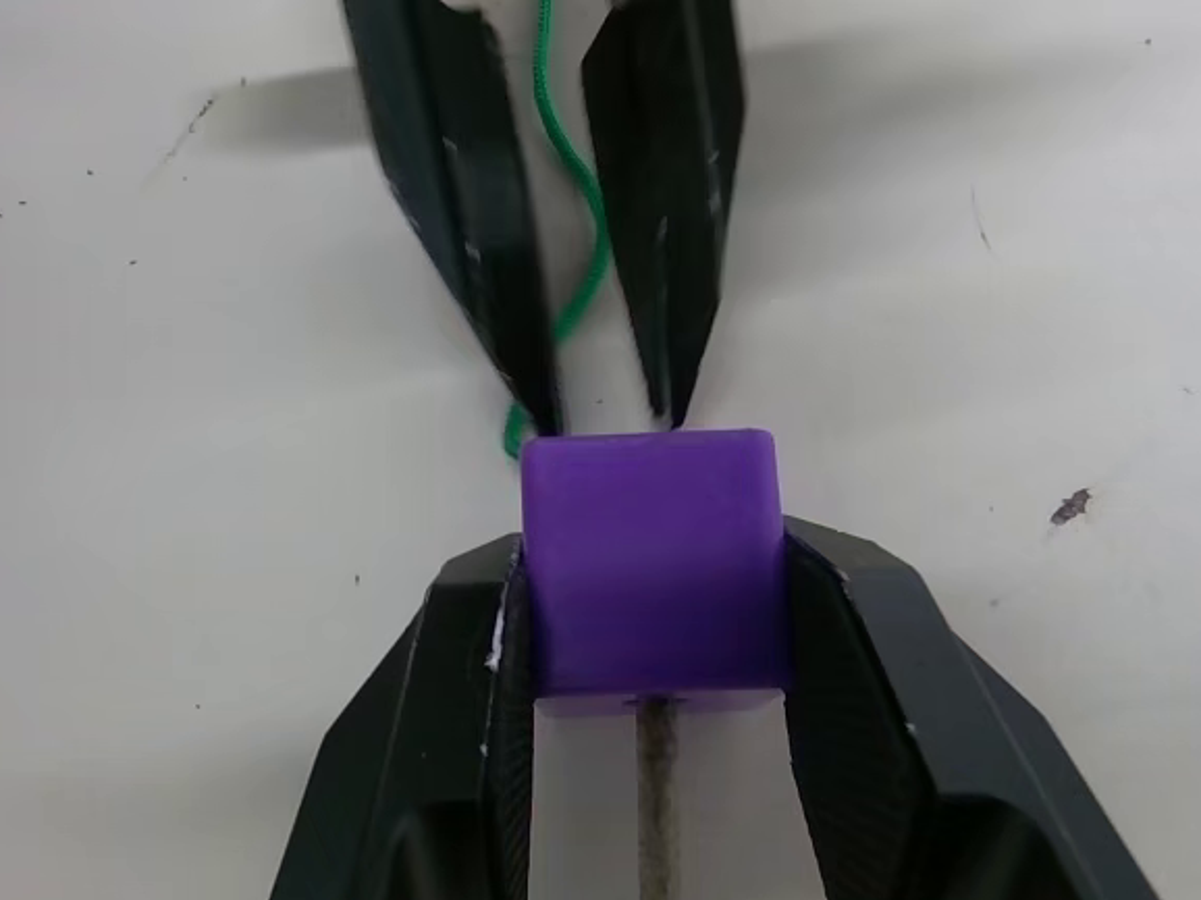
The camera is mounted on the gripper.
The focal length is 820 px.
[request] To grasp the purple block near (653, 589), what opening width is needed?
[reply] Somewhere near 0.027 m.
